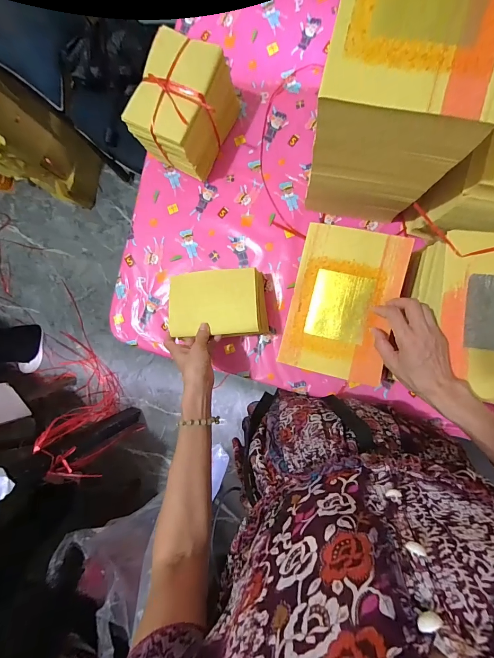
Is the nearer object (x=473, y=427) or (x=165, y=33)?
(x=473, y=427)

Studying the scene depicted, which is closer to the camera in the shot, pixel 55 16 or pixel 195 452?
pixel 195 452

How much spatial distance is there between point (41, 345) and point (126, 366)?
0.429 metres

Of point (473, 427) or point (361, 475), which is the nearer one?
point (361, 475)

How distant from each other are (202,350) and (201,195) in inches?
13.24

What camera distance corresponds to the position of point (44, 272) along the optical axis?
146.8 centimetres

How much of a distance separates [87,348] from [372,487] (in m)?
1.487

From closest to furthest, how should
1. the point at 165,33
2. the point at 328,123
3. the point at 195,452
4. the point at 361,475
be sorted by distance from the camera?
the point at 361,475 → the point at 328,123 → the point at 195,452 → the point at 165,33

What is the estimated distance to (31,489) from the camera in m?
1.127

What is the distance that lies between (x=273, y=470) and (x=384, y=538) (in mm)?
227

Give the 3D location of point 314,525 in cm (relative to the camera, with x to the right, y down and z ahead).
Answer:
(5.2, 15.1, 24.4)

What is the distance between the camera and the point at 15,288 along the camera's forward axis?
5.115ft

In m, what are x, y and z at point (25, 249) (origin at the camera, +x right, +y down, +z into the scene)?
(-1.039, -0.374, 1.486)

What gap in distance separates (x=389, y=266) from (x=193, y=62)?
0.447 meters

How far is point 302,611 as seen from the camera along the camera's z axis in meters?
0.192

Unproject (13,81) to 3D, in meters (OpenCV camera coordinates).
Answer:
(-0.698, -0.740, 0.946)

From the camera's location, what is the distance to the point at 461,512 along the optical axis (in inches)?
9.77

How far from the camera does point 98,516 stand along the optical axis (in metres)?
1.285

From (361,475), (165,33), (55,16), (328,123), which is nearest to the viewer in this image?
(361,475)

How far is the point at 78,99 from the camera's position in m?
0.987

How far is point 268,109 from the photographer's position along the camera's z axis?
0.623 metres

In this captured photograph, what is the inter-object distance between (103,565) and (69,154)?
146.3 centimetres

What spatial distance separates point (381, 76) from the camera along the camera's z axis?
291 millimetres
